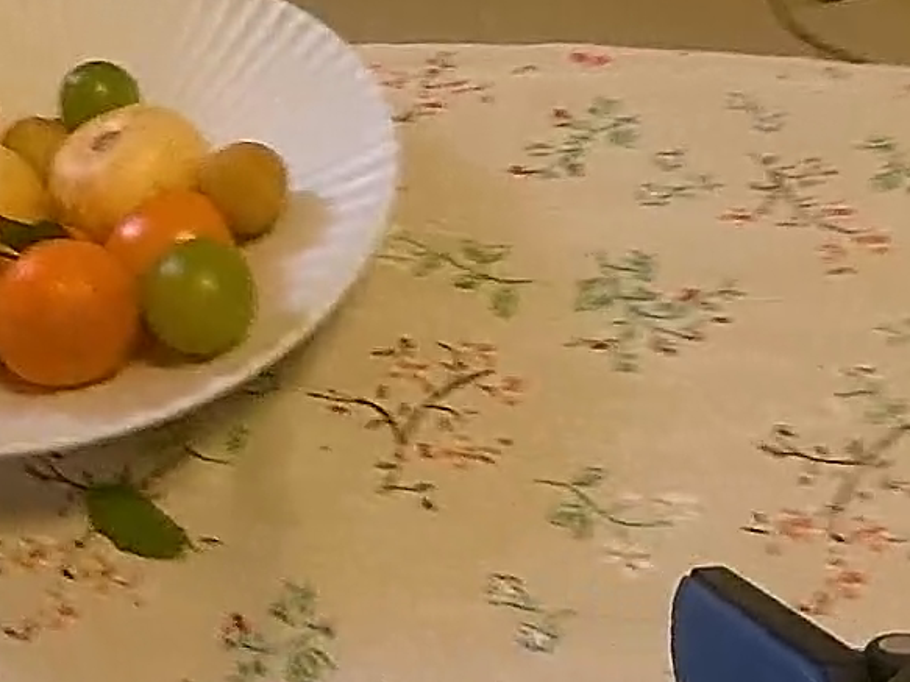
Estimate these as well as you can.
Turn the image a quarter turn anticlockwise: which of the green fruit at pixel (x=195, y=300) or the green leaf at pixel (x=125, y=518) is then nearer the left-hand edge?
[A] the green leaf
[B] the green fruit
B
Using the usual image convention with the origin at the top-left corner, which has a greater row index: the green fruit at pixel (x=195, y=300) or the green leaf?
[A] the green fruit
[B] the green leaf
B
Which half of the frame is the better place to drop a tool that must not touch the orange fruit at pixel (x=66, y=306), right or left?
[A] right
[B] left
A
